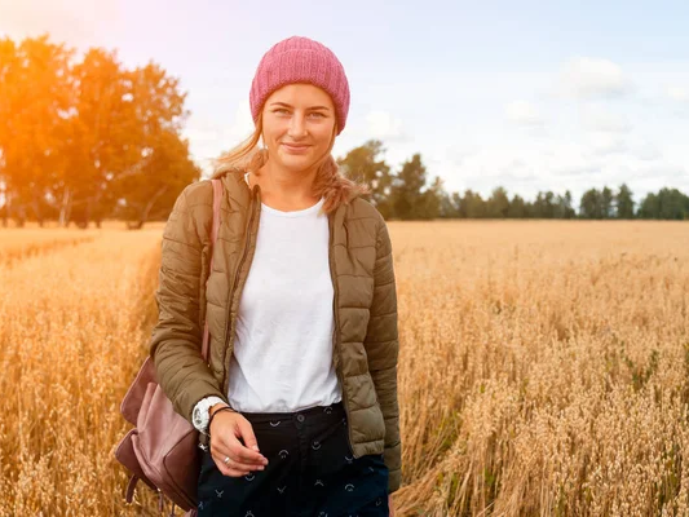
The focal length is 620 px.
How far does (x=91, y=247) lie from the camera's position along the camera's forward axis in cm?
1823

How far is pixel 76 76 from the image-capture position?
41961 mm

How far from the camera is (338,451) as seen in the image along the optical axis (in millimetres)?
1874

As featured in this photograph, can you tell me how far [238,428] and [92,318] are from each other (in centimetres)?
504

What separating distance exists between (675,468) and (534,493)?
2.88ft

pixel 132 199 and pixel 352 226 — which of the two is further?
pixel 132 199

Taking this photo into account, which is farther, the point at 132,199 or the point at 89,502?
the point at 132,199

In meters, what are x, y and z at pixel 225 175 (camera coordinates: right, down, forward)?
(-0.38, -0.27, 1.98)

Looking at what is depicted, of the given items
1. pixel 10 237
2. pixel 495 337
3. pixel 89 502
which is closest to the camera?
pixel 89 502

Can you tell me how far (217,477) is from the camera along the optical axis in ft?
6.00

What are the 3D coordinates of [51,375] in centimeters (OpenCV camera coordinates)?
(-215, 86, 445)

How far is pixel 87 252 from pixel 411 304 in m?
11.9

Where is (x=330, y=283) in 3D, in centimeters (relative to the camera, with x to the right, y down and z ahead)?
(-4, 8, 190)

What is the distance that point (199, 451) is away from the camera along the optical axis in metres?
1.91

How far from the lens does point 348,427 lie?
74.4 inches

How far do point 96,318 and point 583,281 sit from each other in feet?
20.9

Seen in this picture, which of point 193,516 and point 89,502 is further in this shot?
point 89,502

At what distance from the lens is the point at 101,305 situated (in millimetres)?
7094

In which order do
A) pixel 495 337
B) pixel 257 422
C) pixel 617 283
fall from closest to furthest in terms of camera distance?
1. pixel 257 422
2. pixel 495 337
3. pixel 617 283

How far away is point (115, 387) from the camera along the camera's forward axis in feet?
14.5

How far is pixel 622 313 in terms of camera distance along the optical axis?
6.45 m

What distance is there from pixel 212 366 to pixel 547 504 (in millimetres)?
1938

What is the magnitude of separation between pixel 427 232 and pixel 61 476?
26308 mm
